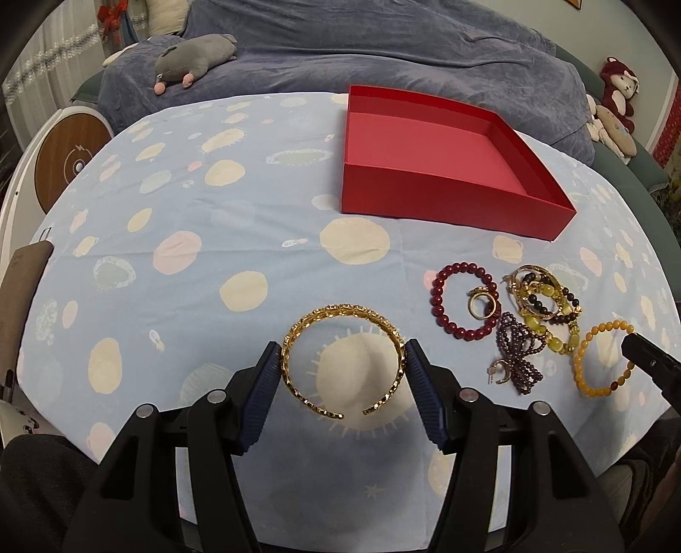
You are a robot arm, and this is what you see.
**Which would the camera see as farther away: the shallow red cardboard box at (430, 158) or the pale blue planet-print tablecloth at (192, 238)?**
The shallow red cardboard box, by depth.

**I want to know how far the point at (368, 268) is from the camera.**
Roughly 189 millimeters.

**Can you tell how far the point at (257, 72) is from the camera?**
Maybe 681 millimeters.

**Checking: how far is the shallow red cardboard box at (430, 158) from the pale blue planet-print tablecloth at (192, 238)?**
Roughly 274 millimeters in a straight line.

